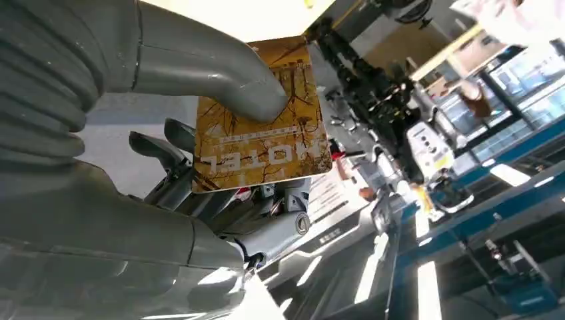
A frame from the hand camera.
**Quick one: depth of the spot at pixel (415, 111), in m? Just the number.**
2.09

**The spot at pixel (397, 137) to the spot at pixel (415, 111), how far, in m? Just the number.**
0.26

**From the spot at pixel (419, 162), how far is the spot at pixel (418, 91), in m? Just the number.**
0.58

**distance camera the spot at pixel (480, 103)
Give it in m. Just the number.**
3.77

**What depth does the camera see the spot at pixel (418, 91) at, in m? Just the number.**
2.15

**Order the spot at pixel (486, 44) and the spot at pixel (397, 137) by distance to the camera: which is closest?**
spot at pixel (397, 137)

